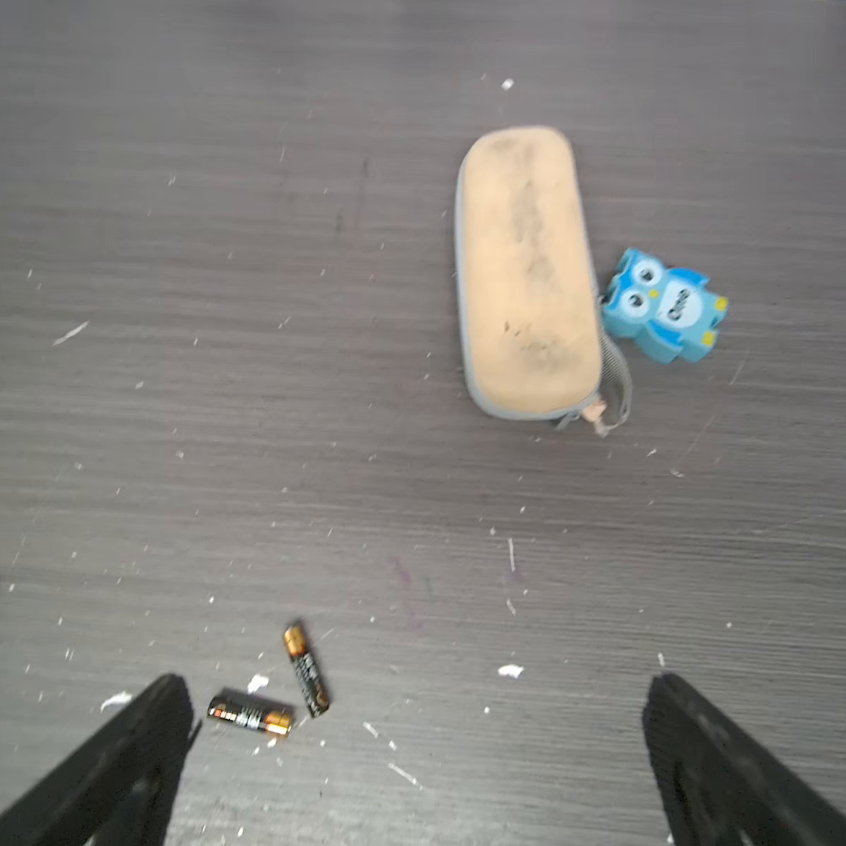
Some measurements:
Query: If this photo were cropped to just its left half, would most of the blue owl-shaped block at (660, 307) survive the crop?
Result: No
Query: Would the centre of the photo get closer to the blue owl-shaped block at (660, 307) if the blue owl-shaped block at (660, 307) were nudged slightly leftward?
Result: Yes
